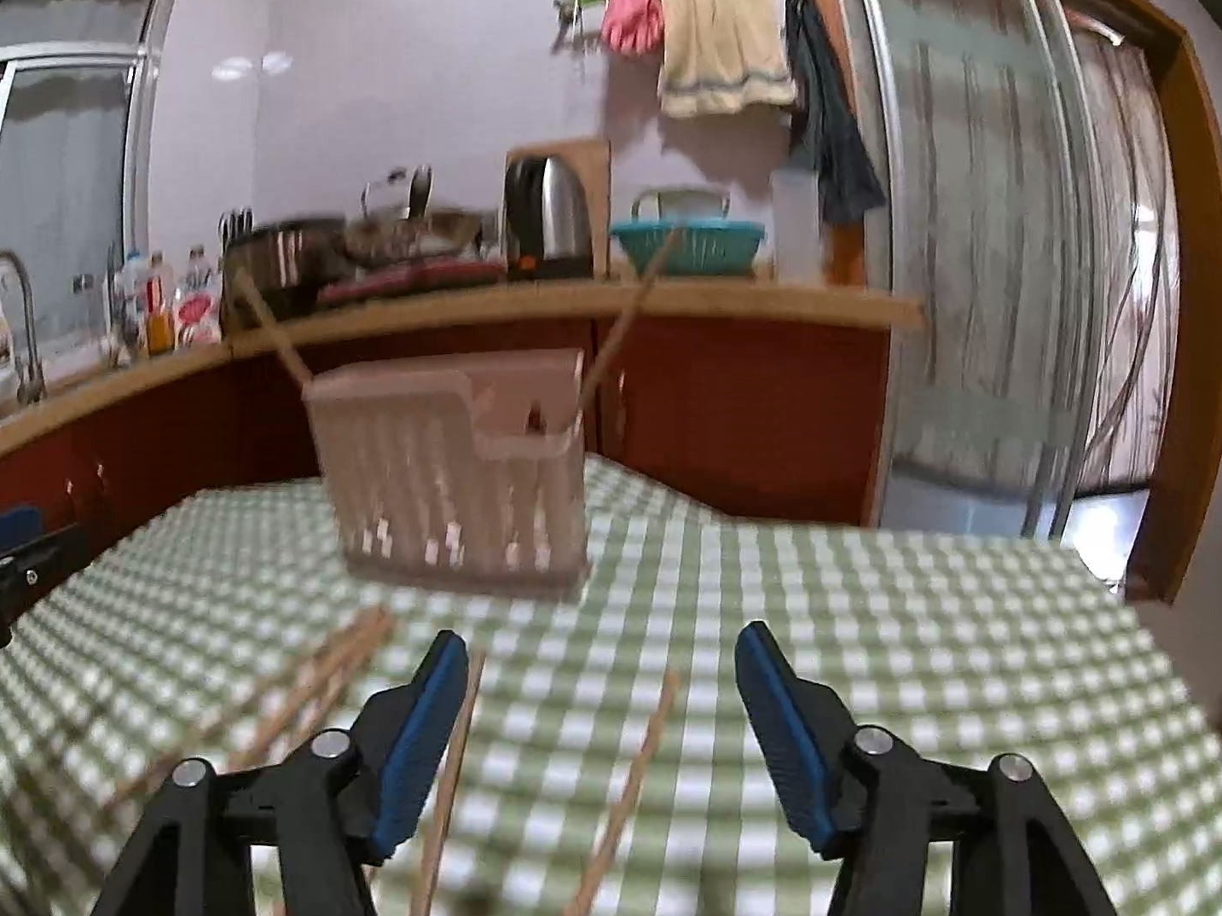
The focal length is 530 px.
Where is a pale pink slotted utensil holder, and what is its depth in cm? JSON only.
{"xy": [455, 475], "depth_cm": 29.6}
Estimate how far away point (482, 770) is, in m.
0.210
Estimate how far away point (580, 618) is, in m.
0.313
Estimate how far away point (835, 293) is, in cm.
51.8
